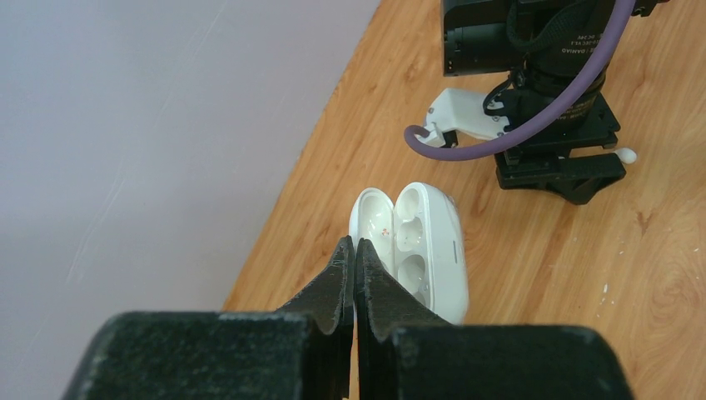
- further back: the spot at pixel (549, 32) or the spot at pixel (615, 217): The spot at pixel (615, 217)
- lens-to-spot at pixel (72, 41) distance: 387 mm
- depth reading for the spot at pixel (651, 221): 341 mm
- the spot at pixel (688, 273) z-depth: 314 mm
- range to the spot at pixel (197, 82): 491 mm
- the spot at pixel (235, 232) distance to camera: 602 mm
